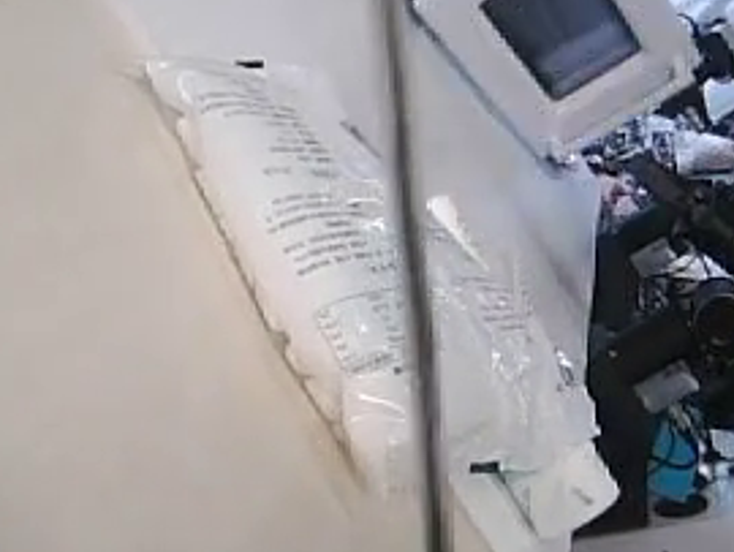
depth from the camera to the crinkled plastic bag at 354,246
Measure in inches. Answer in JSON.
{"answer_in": 28.5}
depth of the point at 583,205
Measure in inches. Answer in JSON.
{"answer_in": 76.0}
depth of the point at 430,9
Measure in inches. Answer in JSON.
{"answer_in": 58.3}
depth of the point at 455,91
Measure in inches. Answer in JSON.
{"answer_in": 60.8}
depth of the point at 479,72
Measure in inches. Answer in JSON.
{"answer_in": 64.0}
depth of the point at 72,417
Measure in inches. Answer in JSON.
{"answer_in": 20.3}
